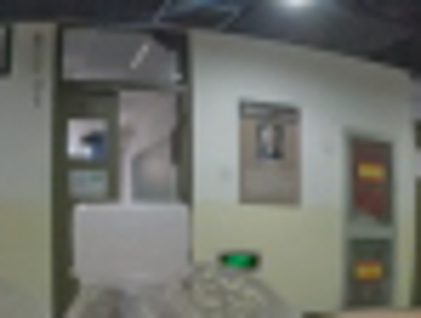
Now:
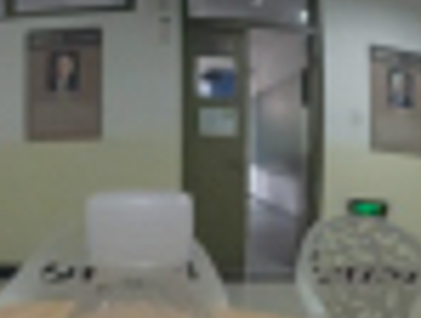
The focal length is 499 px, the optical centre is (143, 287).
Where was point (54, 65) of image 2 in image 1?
out of view
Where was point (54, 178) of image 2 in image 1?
out of view
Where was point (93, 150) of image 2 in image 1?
out of view
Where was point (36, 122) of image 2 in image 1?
out of view
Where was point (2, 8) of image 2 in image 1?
out of view
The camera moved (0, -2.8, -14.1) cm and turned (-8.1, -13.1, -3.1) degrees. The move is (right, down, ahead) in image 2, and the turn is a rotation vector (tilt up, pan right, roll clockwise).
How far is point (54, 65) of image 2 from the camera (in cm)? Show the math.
Same point in image 1: out of view, so can't triangulate
Depth by eye ≈ 390.1 cm
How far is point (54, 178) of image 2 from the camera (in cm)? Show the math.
Same point in image 1: out of view, so can't triangulate
Depth by eye ≈ 414.6 cm
